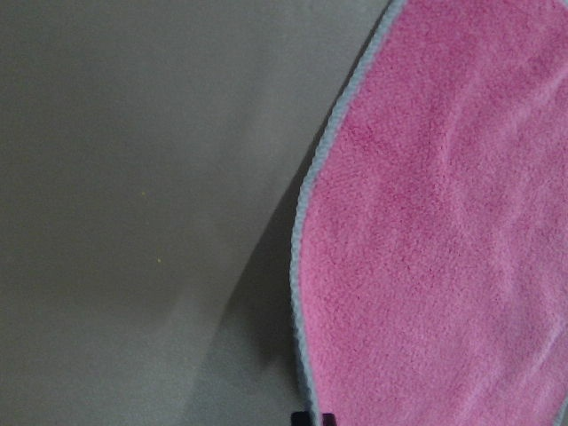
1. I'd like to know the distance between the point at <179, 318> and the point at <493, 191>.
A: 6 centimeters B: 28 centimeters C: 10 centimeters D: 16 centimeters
D
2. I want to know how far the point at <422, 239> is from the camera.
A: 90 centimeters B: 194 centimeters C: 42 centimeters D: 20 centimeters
D
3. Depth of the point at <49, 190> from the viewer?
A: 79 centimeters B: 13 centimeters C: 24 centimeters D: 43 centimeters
B
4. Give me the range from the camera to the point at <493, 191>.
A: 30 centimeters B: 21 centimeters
B
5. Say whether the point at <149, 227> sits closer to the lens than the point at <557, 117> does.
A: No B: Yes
B
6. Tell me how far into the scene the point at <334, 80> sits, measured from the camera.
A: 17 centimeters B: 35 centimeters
A
